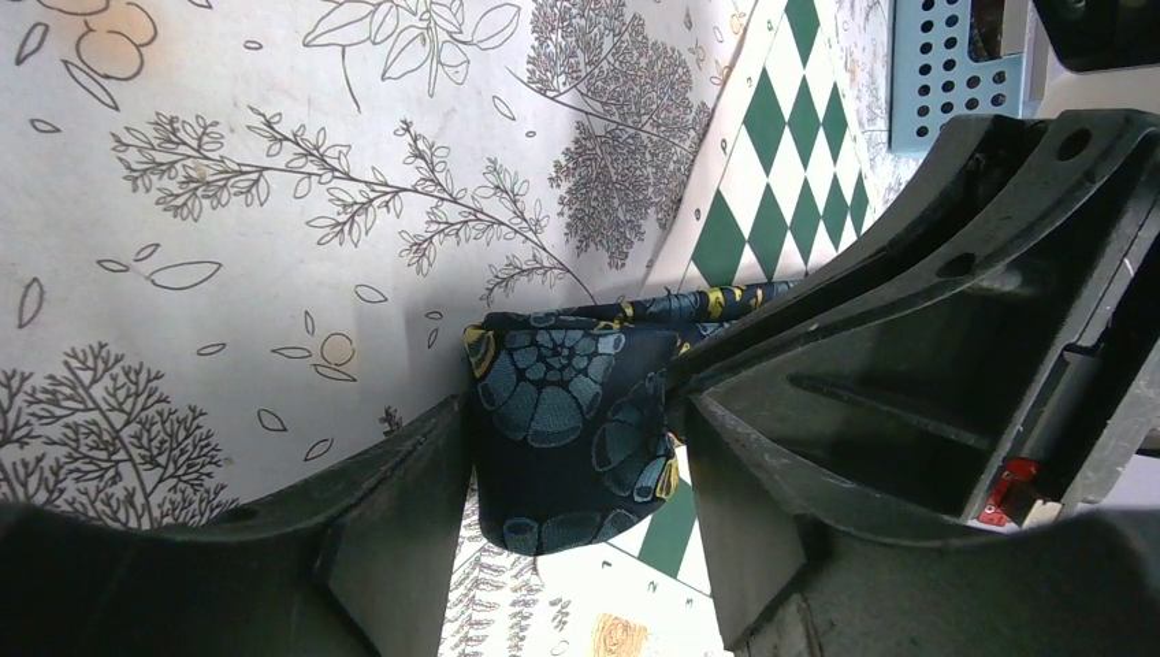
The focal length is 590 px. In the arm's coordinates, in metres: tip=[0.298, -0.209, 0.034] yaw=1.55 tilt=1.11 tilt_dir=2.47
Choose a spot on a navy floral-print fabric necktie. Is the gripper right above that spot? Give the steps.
Navy floral-print fabric necktie: at (569, 441)
Going straight down, the gripper lands at: (574, 408)
Error right in the picture ≈ -0.017 m
Error up in the picture ≈ -0.003 m
Picture right, in the arm's axes = (cos(yaw), sin(yaw)) = (cos(1.55), sin(1.55)) = (0.021, 1.000)
Picture up, in the arm's axes = (-sin(yaw), cos(yaw)) = (-1.000, 0.021)
Move = error right × picture right + error up × picture up = -0.017 × (0.021, 1.000) + (-0.003) × (-1.000, 0.021) = (0.003, -0.017) m
New position = tip + move = (0.298, -0.209) + (0.003, -0.017) = (0.301, -0.226) m
Distance to move = √(0.003² + (-0.017)²) = 0.017 m
Lined up (within 0.02 m)? 0.017 < 0.02, so yes
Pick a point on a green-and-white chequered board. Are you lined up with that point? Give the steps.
Green-and-white chequered board: at (774, 208)
Going straight down, the gripper lands at: (574, 408)
Error right in the picture ≈ 0.179 m
Error up in the picture ≈ 0.070 m
Picture right, in the arm's axes = (cos(yaw), sin(yaw)) = (cos(1.55), sin(1.55)) = (0.021, 1.000)
Picture up, in the arm's axes = (-sin(yaw), cos(yaw)) = (-1.000, 0.021)
Move = error right × picture right + error up × picture up = 0.179 × (0.021, 1.000) + 0.070 × (-1.000, 0.021) = (-0.066, 0.180) m
New position = tip + move = (0.298, -0.209) + (-0.066, 0.180) = (0.232, -0.029) m
Distance to move = √((-0.066)² + 0.180²) = 0.192 m
Lined up (within 0.02 m)? 0.192 ≥ 0.02, so no
